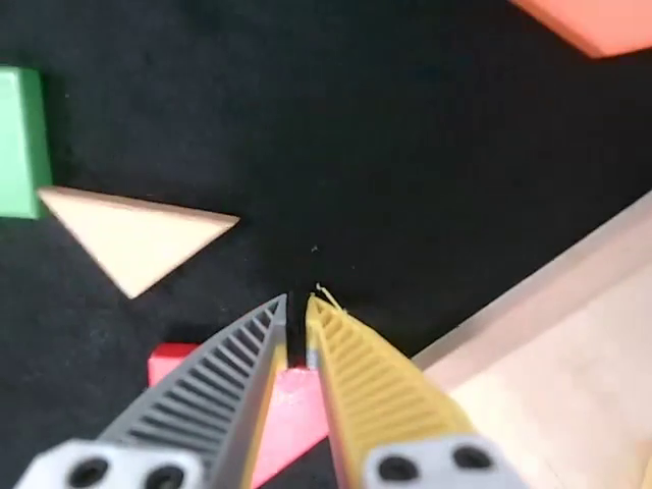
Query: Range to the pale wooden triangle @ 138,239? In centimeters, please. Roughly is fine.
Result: 11 cm
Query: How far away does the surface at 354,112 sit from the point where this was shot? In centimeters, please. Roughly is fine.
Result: 11 cm
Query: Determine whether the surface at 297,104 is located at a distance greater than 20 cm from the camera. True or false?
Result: false
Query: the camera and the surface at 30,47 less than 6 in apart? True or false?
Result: true
